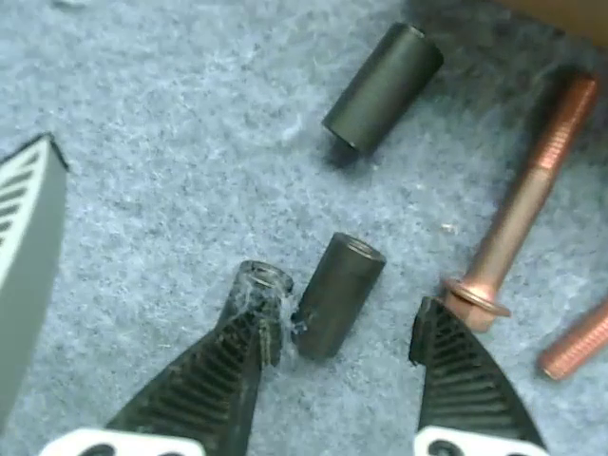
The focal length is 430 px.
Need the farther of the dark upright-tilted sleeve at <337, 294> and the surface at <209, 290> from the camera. The surface at <209, 290> is further.
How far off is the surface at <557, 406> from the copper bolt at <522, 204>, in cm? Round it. ~6 cm
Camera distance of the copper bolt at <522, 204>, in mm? Looks like 117 mm.
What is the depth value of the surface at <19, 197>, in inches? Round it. 3 in or so.
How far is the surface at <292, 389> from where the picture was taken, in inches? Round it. About 6 in.
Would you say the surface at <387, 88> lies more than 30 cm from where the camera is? no
